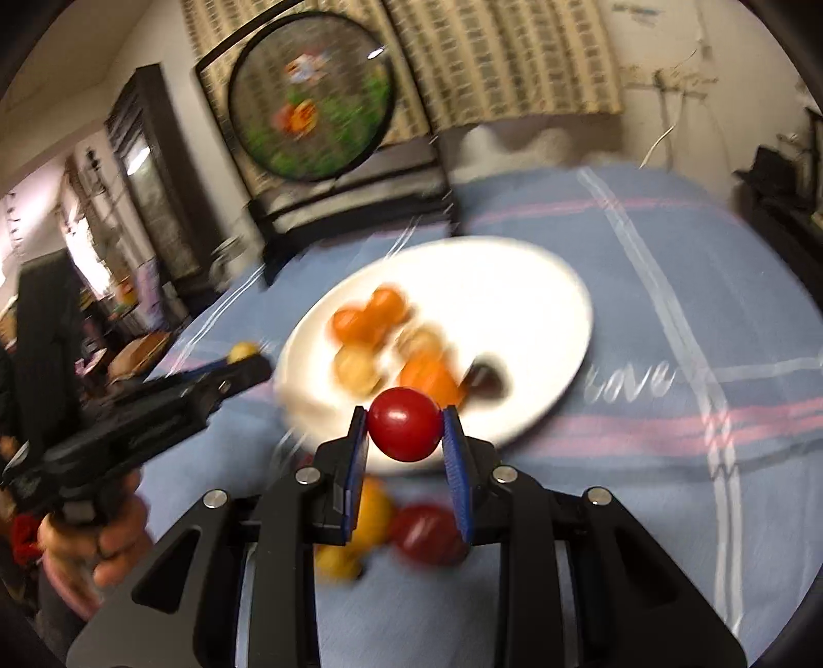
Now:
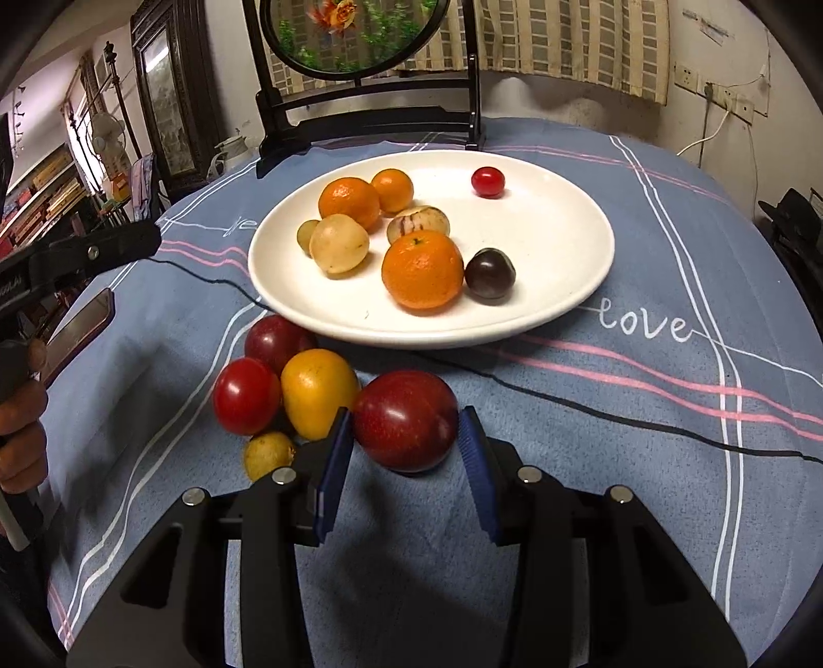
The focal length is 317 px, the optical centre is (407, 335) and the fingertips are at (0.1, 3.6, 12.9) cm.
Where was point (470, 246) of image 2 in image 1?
[466, 349]
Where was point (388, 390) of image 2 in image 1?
[415, 515]
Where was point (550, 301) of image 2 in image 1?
[542, 397]
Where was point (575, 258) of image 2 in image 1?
[560, 336]
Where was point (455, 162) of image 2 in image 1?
[441, 260]
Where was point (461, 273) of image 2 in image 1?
[460, 388]
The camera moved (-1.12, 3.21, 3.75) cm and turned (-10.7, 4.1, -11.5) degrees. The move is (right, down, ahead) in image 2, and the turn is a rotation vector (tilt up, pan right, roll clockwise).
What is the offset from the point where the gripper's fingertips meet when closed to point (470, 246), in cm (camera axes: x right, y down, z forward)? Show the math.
In image 1: (466, 349)
Lens distortion: too large to triangulate
Estimated depth ≈ 21.2 cm
Right of the camera ≈ 4.4 cm
Down from the camera ≈ -6.2 cm
From the fingertips = (right, down, depth) - fingertips = (4.4, -6.2, 21.2) - (0.1, 3.6, 12.9) = (4.3, -9.8, 8.3) cm
Between the fingers? no
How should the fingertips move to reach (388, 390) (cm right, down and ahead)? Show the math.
In image 1: (415, 515)
Lens distortion: too large to triangulate
Estimated depth ≈ 11.1 cm
Right of the camera = (x - centre x) · depth / focal length = (388 - 407) · 11.1 / 317 = -0.7 cm
Down from the camera = (y - centre y) · depth / focal length = (390 - 335) · 11.1 / 317 = 1.9 cm
From the fingertips = (right, down, depth) - fingertips = (-0.7, 1.9, 11.1) - (0.1, 3.6, 12.9) = (-0.8, -1.7, -1.8) cm
Between the fingers? no
